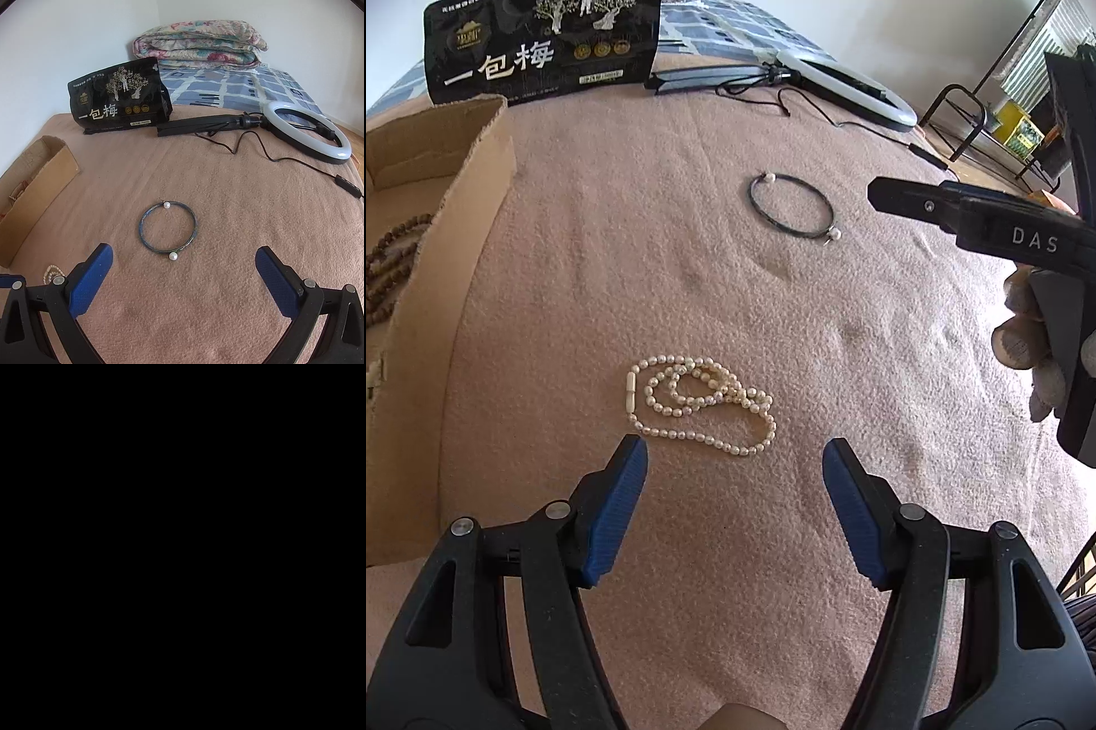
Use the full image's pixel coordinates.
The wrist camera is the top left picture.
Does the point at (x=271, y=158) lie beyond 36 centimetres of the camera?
no

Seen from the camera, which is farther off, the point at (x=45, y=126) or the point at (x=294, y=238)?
the point at (x=45, y=126)

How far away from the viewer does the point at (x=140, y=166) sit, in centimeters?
~28 centimetres

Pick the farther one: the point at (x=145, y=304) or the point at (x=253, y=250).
the point at (x=253, y=250)

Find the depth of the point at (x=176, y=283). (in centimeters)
~15 centimetres

